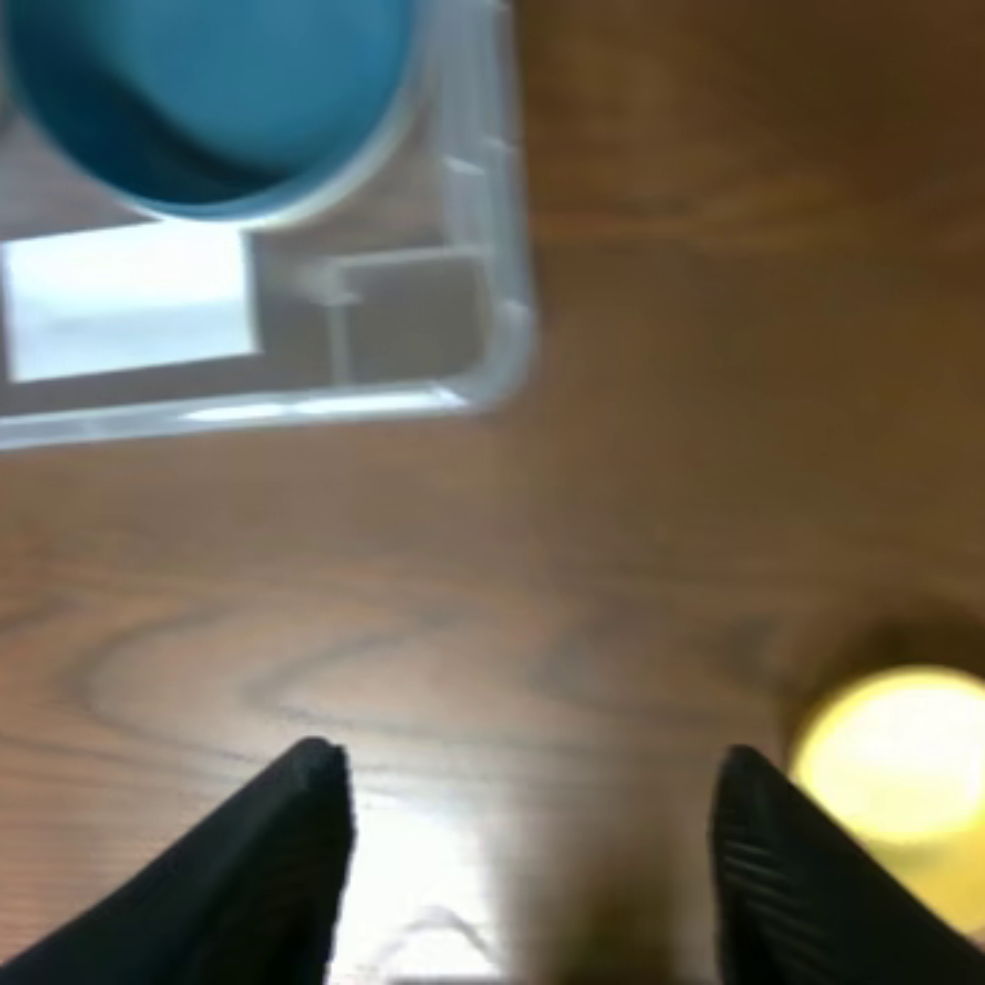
The yellow cup located at column 920, row 762 lies roughly 40 cm from the fingertips.
The blue bowl located at column 214, row 105 lies roughly 39 cm from the fingertips.
